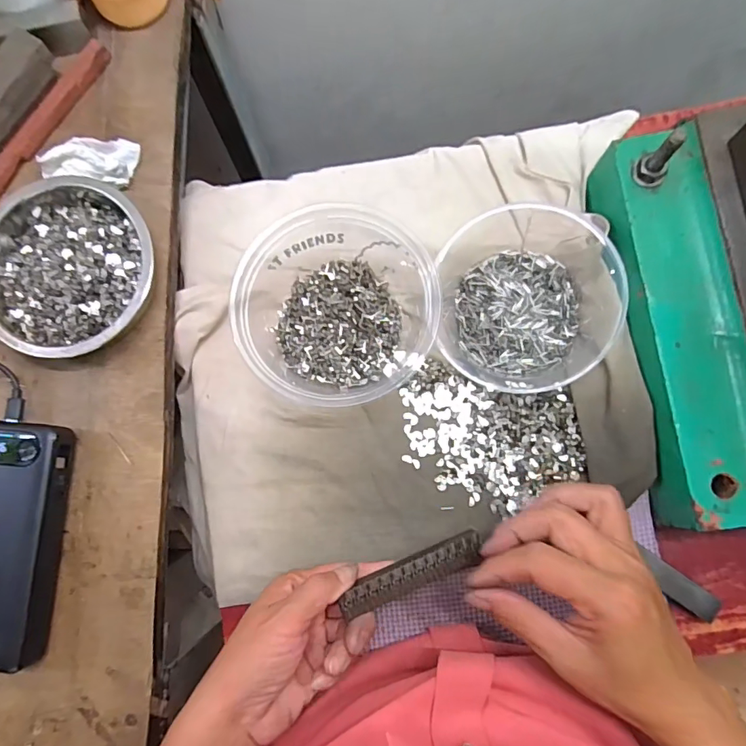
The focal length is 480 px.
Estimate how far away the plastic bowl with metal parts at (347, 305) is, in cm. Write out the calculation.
Edge pixels: (229, 305), (440, 305)
Real span ≈ 15.0 cm
Span in pixels = 440 - 229 = 211 px
Depth = focal length * real span / span in pixels = 480 * 15.0 / 211 = 34.1 cm
